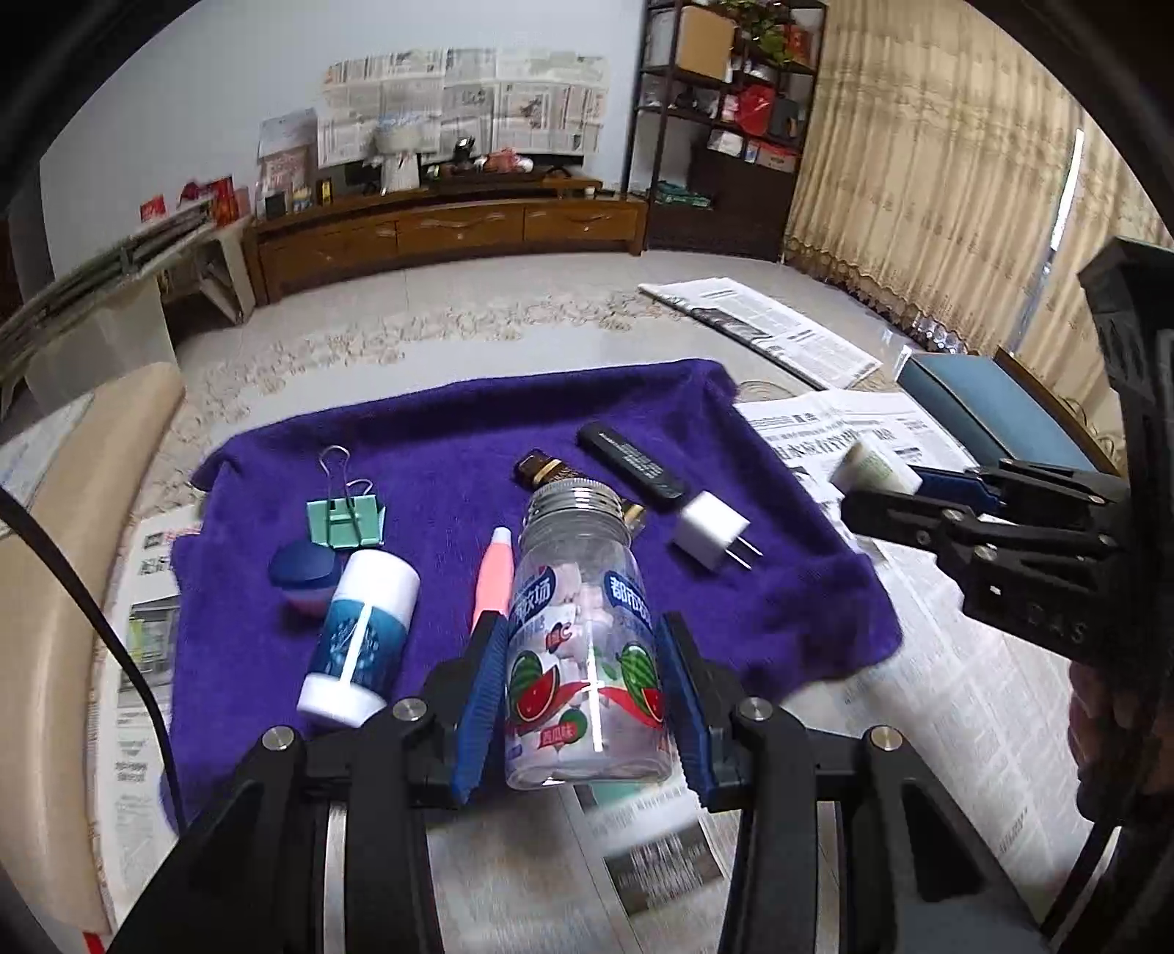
Holding the camera still, in which sideways direction must the purple towel at x=808, y=614 be moved to be centred in the image?
Answer: left
The direction from the binder clip to the watermelon candy bottle in the image: down or up?
Answer: down
To get to the white charger, does the watermelon candy bottle need to travel up or down in the frame?
Answer: up
The binder clip stays where it is. Does the purple towel at x=808, y=614 need to be moved left or right to reach it?
Answer: left
To reach the binder clip, which way would the watermelon candy bottle need to slide across the image, right or left?
Answer: left
Judging by the photo, is the binder clip more to the left or more to the right than the white charger?
Answer: left
